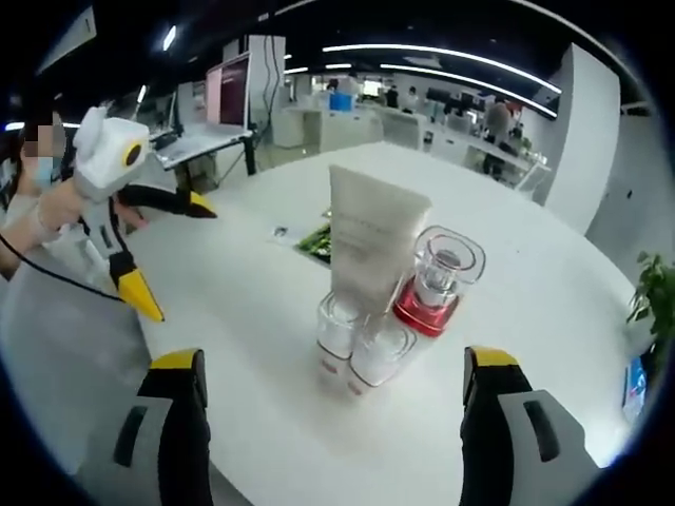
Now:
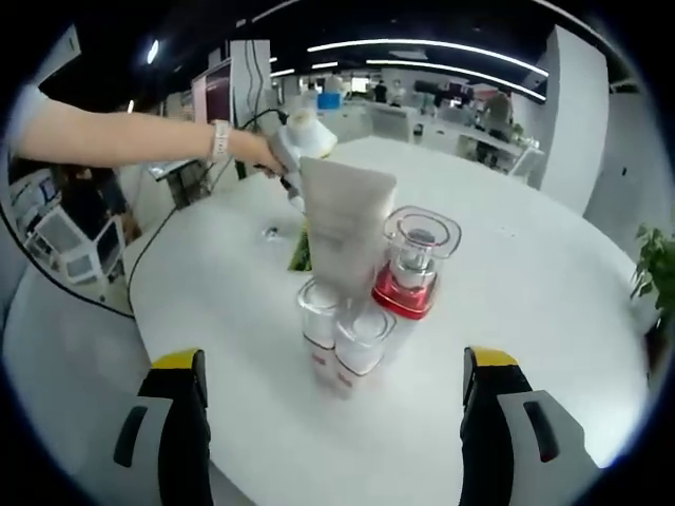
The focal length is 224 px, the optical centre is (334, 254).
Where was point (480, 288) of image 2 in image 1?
[484, 303]
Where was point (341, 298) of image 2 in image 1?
[362, 311]
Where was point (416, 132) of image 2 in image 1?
[425, 140]
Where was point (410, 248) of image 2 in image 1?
[437, 268]
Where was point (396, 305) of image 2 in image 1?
[416, 321]
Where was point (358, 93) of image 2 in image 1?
[369, 96]
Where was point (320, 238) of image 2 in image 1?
[343, 249]
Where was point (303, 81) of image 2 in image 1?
[315, 80]
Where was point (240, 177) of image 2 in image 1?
[250, 172]
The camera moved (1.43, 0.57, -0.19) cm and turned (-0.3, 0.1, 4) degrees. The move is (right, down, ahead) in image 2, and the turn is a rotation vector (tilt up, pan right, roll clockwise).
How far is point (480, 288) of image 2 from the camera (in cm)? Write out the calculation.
Match in image 1: (484, 303)
Lens distortion: too large to triangulate
Depth ≈ 28.1 cm
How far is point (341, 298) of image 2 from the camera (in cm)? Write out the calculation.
Match in image 1: (362, 311)
Lens distortion: small
Corrected for the turn = (362, 311) rotated by (0.3, -0.1, -4) degrees = (365, 308)
Parallax in x = 365 − 341 = 24 px
Pixels from centre = 365 − 334 = 31 px
Depth = (focal length × move right − pixels from centre × move ahead) / parallax = (224 × 1.43 − 31 × (-0.19)) / 24 = (320.32 − (-5.89)) / 24 = 326.21 / 24 = 13.6 cm
